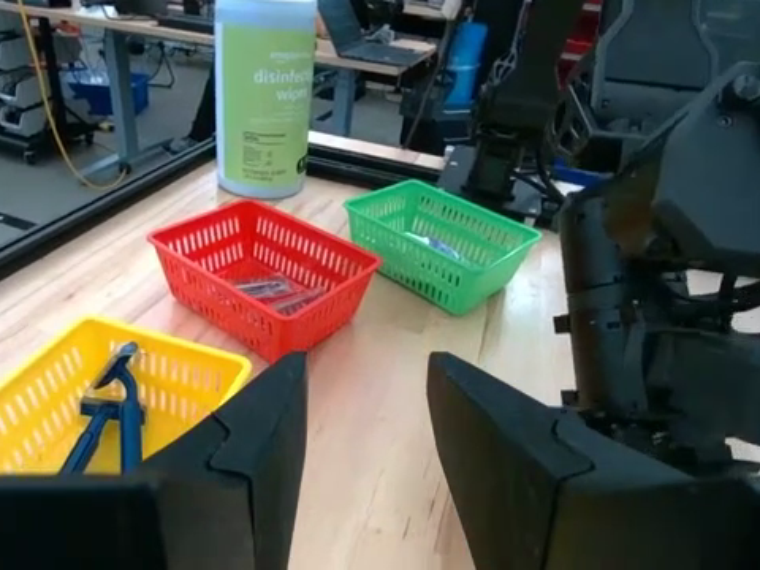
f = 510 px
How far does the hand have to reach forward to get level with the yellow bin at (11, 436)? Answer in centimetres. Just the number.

12.4

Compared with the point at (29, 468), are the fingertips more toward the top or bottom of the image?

top

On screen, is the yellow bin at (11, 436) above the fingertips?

no

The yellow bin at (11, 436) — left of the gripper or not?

yes

